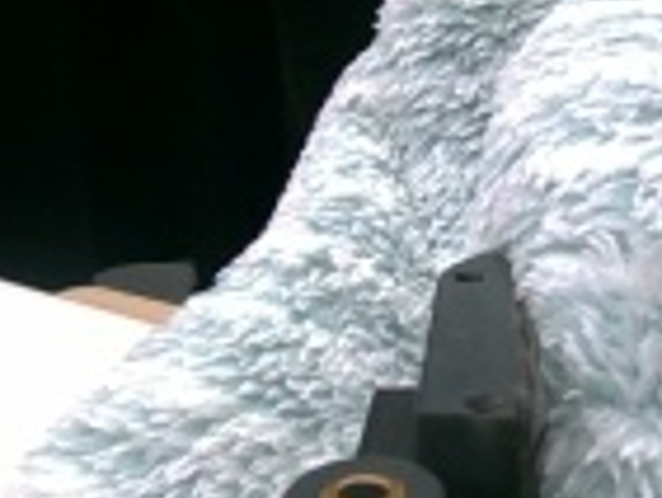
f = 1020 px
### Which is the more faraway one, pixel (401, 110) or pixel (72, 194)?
Pixel (72, 194)

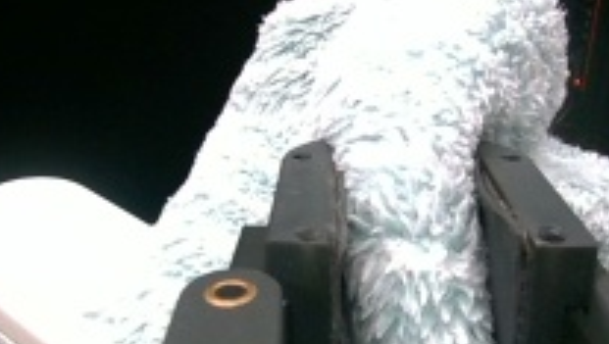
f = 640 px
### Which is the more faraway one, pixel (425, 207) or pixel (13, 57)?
Pixel (13, 57)

